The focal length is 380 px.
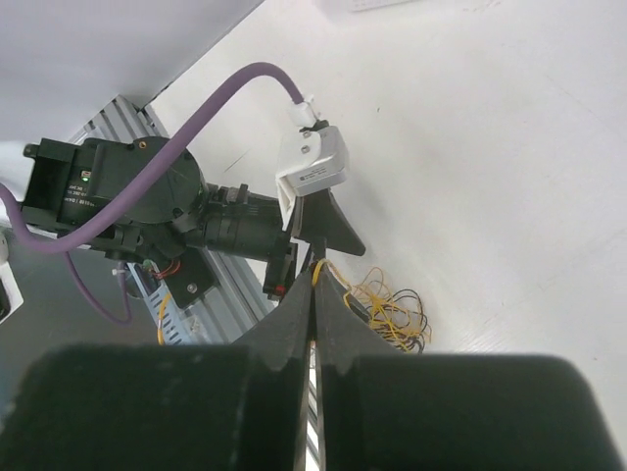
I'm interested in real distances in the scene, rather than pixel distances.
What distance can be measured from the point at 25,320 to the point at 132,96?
0.440 meters

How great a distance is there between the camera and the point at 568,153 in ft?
1.489

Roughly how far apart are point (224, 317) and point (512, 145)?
441 mm

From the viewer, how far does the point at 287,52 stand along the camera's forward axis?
59.9 centimetres

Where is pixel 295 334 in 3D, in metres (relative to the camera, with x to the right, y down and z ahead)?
(-0.005, 0.022, 0.086)

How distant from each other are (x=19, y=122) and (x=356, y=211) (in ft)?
1.926

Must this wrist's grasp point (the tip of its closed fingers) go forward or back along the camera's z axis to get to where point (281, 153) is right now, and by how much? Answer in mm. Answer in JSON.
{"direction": "forward", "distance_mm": 120}

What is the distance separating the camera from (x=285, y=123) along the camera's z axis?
57.4 centimetres

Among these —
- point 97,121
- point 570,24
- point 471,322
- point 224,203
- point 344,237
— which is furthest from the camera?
point 97,121

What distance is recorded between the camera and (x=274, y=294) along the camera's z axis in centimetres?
31.8

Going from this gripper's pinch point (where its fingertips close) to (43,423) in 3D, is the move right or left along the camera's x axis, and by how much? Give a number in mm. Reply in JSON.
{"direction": "left", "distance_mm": 20}

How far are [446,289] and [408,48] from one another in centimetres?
34.2

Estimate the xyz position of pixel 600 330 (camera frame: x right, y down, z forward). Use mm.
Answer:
(308, 102, 409)

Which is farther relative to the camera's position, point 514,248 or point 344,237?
point 514,248

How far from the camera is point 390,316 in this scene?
18.57 inches

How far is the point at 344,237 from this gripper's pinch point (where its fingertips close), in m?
0.263

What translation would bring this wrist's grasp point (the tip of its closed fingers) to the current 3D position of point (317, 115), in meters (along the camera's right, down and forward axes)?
(0.003, -0.108, 0.136)

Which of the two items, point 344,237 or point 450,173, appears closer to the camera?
point 344,237

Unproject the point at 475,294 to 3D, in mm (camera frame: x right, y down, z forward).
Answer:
(189, 69, 451)

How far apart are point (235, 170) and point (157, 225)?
0.302 metres

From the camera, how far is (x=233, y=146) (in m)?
0.594

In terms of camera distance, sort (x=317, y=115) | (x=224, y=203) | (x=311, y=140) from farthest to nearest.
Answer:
(x=224, y=203), (x=317, y=115), (x=311, y=140)

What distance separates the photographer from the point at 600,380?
40.0cm

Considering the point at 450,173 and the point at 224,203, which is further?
the point at 450,173

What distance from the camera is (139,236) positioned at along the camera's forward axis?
0.313 metres

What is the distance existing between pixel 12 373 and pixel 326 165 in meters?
0.688

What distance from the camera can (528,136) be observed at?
0.471 meters
